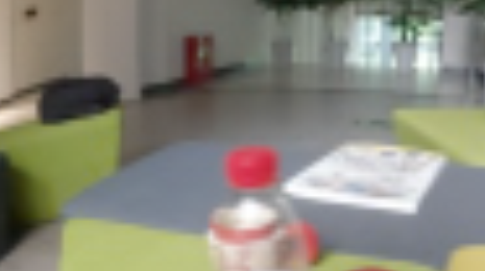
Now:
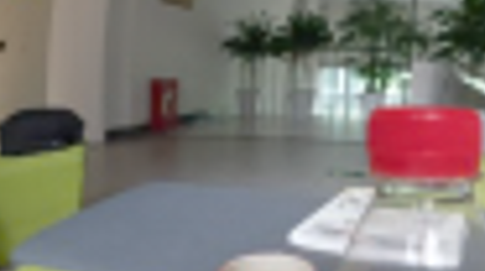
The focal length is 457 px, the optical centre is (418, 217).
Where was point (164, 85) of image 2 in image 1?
[199, 41]
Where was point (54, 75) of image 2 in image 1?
[89, 38]
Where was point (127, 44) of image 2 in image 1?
[161, 4]
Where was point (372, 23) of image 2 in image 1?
out of view
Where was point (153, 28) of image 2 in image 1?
out of view
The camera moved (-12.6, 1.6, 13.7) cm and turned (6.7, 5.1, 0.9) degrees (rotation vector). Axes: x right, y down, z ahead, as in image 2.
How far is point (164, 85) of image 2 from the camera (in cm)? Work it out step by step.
In image 1: (199, 41)
Lens distortion: too large to triangulate
Depth: about 450.1 cm
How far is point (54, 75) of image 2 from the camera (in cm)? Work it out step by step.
In image 1: (89, 38)
Lens distortion: too large to triangulate
Depth: about 351.1 cm
